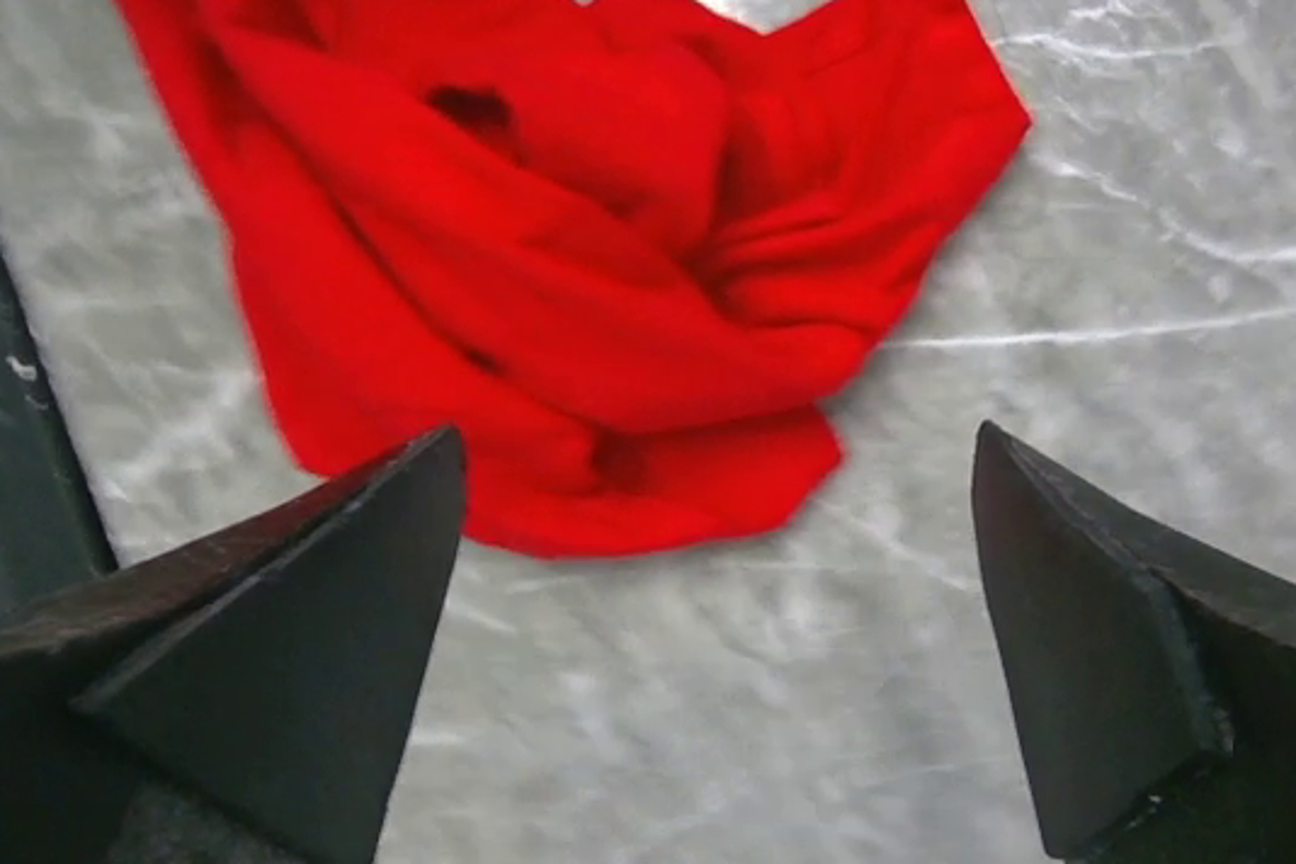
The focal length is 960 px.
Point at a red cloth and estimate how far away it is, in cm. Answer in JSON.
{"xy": [617, 229], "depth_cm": 26.2}
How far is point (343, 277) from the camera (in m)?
0.28
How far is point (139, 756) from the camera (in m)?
0.07
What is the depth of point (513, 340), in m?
0.27
